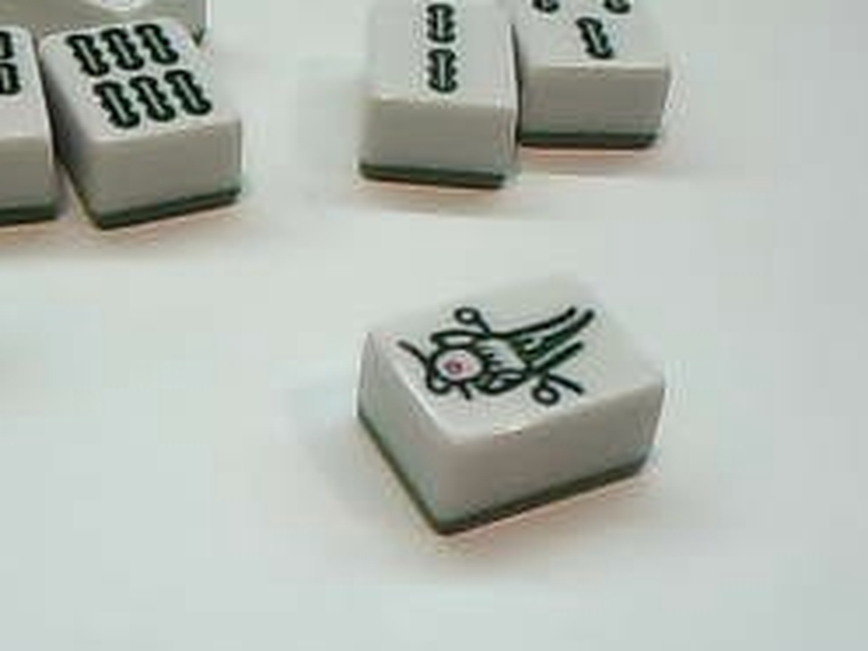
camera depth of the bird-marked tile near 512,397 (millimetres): 264
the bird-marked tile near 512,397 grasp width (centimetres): 4.8
